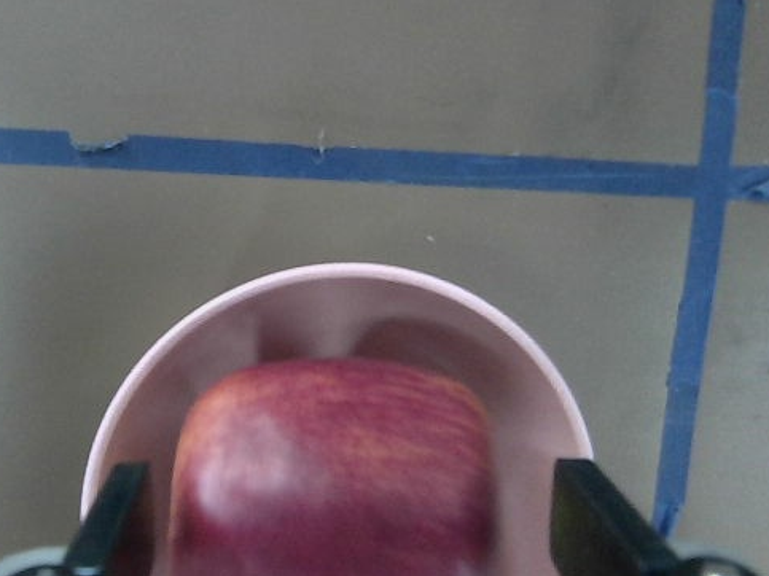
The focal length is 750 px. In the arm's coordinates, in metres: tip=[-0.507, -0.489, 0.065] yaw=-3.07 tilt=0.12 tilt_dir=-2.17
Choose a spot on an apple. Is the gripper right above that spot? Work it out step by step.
Apple: at (331, 489)
Going straight down, the gripper lands at: (344, 475)
Error right in the image ≈ -0.002 m
Error up in the image ≈ -0.003 m
Image right, in the arm's axes = (cos(yaw), sin(yaw)) = (cos(-3.07), sin(-3.07)) = (-0.997, -0.072)
Image up, in the arm's axes = (-sin(yaw), cos(yaw)) = (0.072, -0.997)
Move = error right × image right + error up × image up = -0.002 × (-0.997, -0.072) + (-0.003) × (0.072, -0.997) = (0.002, 0.003) m
Goal = tip + move = (-0.507, -0.489) + (0.002, 0.003) = (-0.505, -0.486) m
Length of the move = √(0.002² + 0.003²) = 0.004 m
Lined up (within 0.02 m)? 0.004 < 0.02, so yes
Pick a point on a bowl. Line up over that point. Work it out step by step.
Bowl: at (338, 307)
Going straight down, the gripper lands at: (344, 475)
Error right in the image ≈ 0.004 m
Error up in the image ≈ 0.034 m
Image right, in the arm's axes = (cos(yaw), sin(yaw)) = (cos(-3.07), sin(-3.07)) = (-0.997, -0.072)
Image up, in the arm's axes = (-sin(yaw), cos(yaw)) = (0.072, -0.997)
Move = error right × image right + error up × image up = 0.004 × (-0.997, -0.072) + 0.034 × (0.072, -0.997) = (-0.002, -0.034) m
Goal = tip + move = (-0.507, -0.489) + (-0.002, -0.034) = (-0.509, -0.523) m
Length of the move = √((-0.002)² + (-0.034)²) = 0.034 m
Lined up before moving (within 0.02 m)? 0.034 ≥ 0.02, so no
